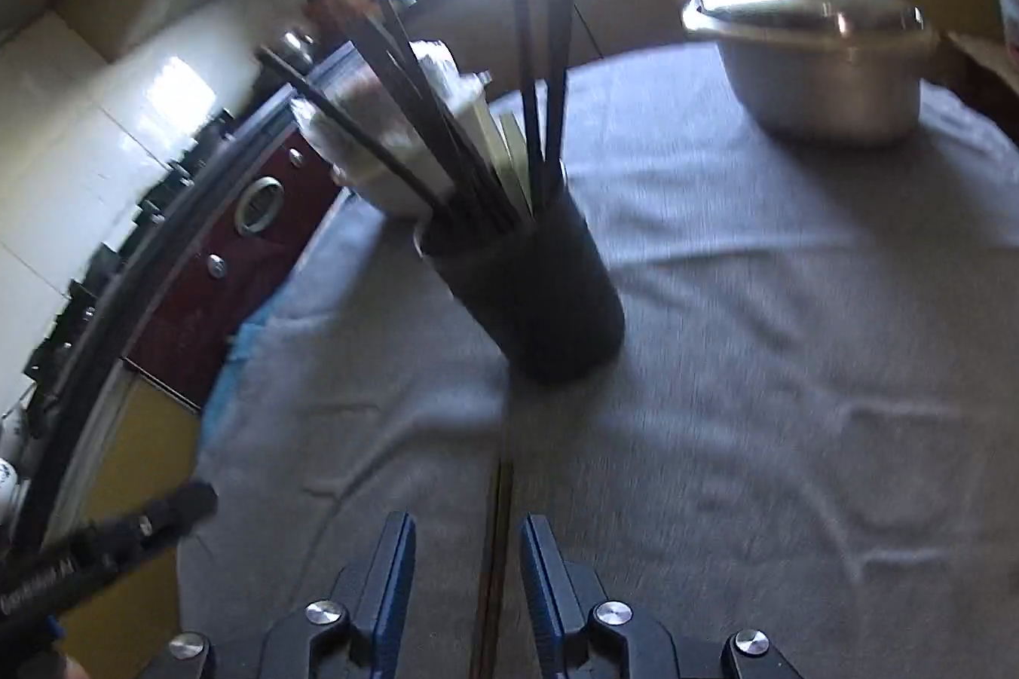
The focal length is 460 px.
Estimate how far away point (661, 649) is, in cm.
6.7
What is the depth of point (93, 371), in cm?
39.7
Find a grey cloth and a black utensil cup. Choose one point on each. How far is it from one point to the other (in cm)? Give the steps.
Grey cloth: at (812, 449), depth ≈ 16.4 cm
Black utensil cup: at (539, 289), depth ≈ 20.0 cm
Difference in the image plane ≈ 14.2 cm
Depth difference = 20.0 - 16.4 = 3.6 cm
Straight-line distance = √(difference in the image plane² + depth difference²) = √(14.2² + 3.6²) = 14.6 cm
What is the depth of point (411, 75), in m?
0.201
